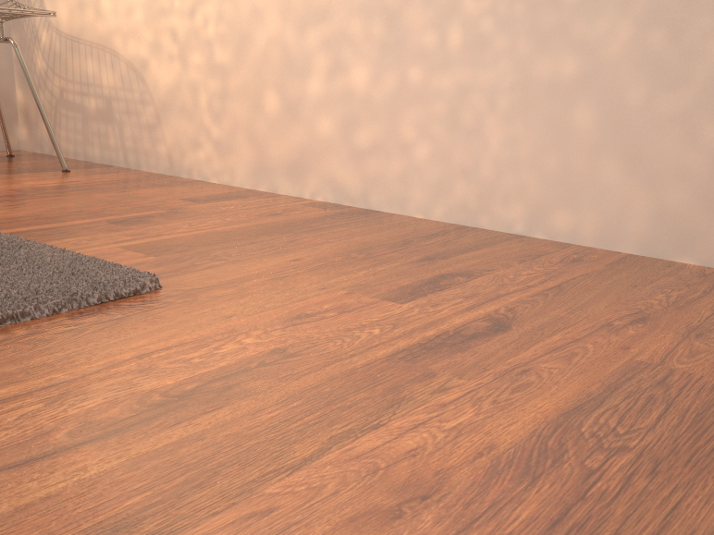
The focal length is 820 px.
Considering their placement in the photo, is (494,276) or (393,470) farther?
(494,276)

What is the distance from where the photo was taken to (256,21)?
233cm

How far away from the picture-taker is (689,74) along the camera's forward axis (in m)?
1.66

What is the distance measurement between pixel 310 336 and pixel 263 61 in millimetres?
1396

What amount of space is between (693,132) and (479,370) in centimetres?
92

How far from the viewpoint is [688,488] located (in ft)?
2.41

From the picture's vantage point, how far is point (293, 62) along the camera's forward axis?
2268 mm

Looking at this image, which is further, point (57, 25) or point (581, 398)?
point (57, 25)

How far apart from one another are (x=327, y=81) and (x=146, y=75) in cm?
73

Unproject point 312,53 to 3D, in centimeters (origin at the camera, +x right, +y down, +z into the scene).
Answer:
(-12, -56, 223)

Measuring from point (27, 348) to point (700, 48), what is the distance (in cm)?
136

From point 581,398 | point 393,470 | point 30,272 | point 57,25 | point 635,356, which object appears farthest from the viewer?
point 57,25

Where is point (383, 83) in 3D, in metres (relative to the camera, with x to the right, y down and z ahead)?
(0.07, -0.46, 2.10)

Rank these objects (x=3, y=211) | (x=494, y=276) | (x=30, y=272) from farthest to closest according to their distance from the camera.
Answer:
(x=3, y=211)
(x=494, y=276)
(x=30, y=272)

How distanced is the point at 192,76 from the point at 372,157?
696 millimetres

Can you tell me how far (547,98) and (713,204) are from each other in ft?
1.41

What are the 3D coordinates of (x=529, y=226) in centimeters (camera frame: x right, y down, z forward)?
(40, -9, 192)

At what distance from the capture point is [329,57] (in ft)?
7.19

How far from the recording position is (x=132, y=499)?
68 centimetres

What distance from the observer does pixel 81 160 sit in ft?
9.57

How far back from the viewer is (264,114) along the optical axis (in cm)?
236

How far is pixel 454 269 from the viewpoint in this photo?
1.56 meters

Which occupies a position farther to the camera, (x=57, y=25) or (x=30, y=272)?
(x=57, y=25)
